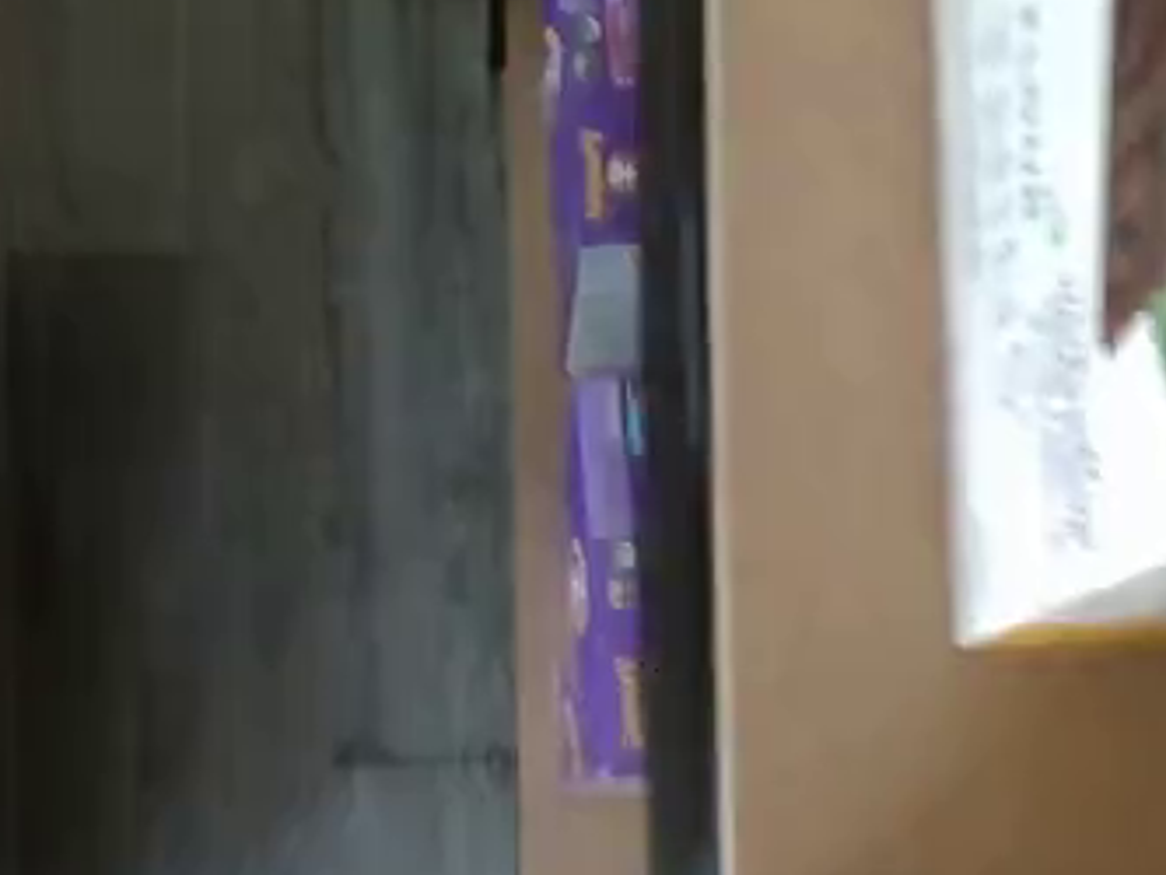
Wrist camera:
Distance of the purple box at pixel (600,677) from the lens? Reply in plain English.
Approximately 28.6 inches.
